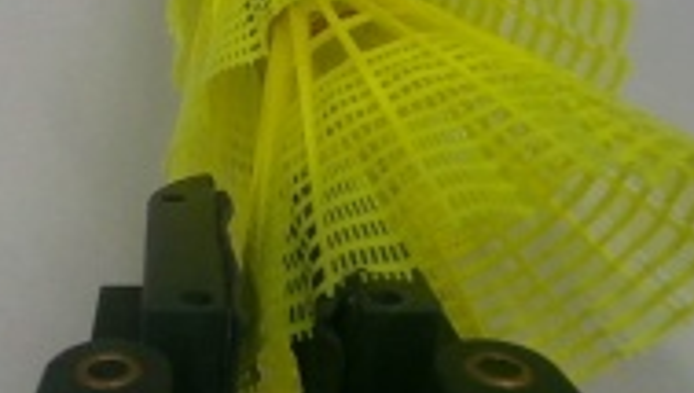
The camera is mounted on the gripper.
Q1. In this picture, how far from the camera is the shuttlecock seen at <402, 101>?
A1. 8.4cm from the camera.

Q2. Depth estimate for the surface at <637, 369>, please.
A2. It's 13.2cm away.

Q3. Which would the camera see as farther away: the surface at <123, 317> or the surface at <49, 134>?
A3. The farther one is the surface at <49, 134>.

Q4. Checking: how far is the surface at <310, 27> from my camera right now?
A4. Approximately 9.0cm.

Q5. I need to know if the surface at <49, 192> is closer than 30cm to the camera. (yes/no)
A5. yes

